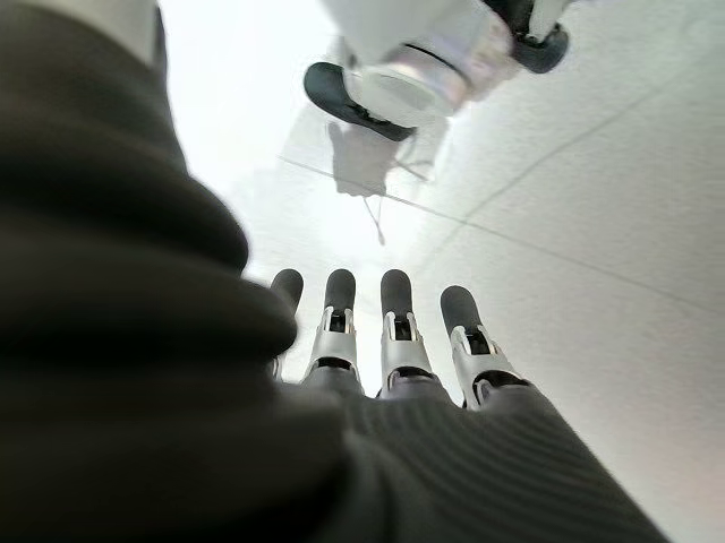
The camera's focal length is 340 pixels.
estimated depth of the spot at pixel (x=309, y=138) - 21.5in
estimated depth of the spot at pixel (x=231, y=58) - 20.5in
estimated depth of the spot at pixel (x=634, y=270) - 22.2in
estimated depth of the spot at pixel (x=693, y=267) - 22.3in
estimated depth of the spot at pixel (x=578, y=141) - 20.5in
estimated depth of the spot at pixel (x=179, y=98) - 21.2in
